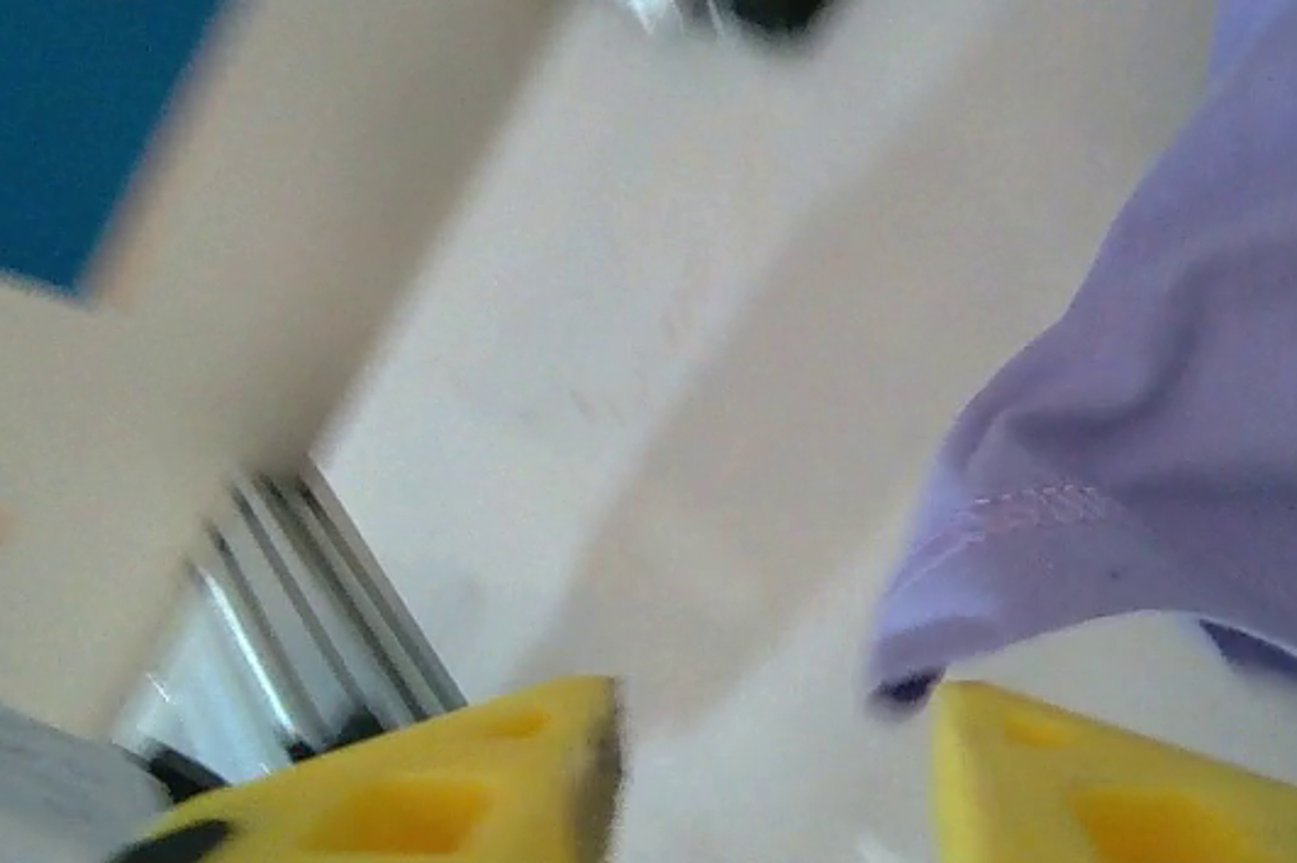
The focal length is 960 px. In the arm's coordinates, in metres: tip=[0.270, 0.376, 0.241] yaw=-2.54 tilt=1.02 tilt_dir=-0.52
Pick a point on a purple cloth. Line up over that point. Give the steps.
Purple cloth: at (1276, 430)
Where the gripper would land: (1228, 772)
Error right in the image ≈ 0.029 m
Error up in the image ≈ 0.085 m
Image right, in the arm's axes = (cos(yaw), sin(yaw)) = (cos(-2.54), sin(-2.54)) = (-0.824, -0.566)
Image up, in the arm's axes = (-sin(yaw), cos(yaw)) = (0.566, -0.824)
Move = error right × image right + error up × image up = 0.029 × (-0.824, -0.566) + 0.085 × (0.566, -0.824) = (0.024, -0.086) m
New position = tip + move = (0.270, 0.376) + (0.024, -0.086) = (0.294, 0.290) m
Length of the move = √(0.024² + (-0.086)²) = 0.089 m
Lined up already (within 0.02 m)? 0.089 ≥ 0.02, so no
